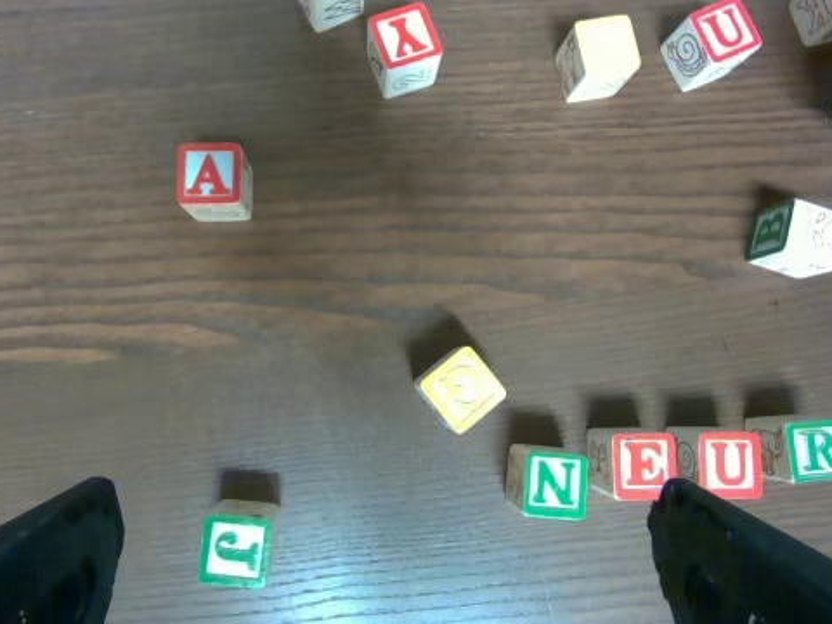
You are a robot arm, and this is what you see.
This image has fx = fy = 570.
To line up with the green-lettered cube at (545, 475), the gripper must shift right.
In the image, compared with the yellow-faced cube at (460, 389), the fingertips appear lower.
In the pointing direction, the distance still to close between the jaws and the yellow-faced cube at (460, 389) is 15 centimeters.
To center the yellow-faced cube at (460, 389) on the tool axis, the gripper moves 4 centimeters right and 7 centimeters down.
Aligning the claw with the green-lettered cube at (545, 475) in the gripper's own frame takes 8 centimeters right and 11 centimeters down.
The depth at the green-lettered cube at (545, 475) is 26 centimeters.
